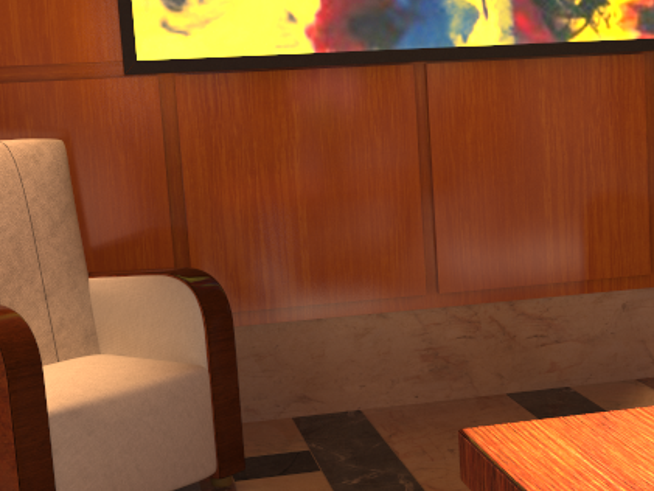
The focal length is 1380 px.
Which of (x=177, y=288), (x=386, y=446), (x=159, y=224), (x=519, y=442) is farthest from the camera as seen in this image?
(x=159, y=224)

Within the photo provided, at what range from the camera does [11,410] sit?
3.23 metres

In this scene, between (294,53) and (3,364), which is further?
(294,53)

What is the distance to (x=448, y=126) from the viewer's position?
4.49 m

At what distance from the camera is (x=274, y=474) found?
3.89m

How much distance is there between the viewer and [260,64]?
4304 millimetres

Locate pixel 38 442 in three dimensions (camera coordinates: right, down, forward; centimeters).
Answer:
(-66, 46, 328)

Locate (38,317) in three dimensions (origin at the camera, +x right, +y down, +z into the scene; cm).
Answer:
(-76, 19, 377)

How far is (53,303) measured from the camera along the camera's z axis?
382 cm

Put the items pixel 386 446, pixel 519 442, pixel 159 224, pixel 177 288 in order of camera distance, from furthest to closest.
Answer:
pixel 159 224, pixel 386 446, pixel 177 288, pixel 519 442

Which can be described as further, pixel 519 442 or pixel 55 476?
pixel 55 476

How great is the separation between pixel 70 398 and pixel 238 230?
1.16 metres

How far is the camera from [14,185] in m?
3.78

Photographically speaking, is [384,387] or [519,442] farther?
[384,387]

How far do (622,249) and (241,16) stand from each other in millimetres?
1481

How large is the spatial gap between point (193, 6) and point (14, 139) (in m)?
0.67

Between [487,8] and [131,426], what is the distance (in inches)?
71.2

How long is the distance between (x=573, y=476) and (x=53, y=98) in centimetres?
282

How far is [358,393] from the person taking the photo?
4.57 m

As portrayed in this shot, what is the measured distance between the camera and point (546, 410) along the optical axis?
437 centimetres

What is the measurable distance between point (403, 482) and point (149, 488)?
67 cm

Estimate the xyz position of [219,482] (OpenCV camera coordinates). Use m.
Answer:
(-0.29, 0.64, 3.77)

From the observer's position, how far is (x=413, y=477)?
374 cm
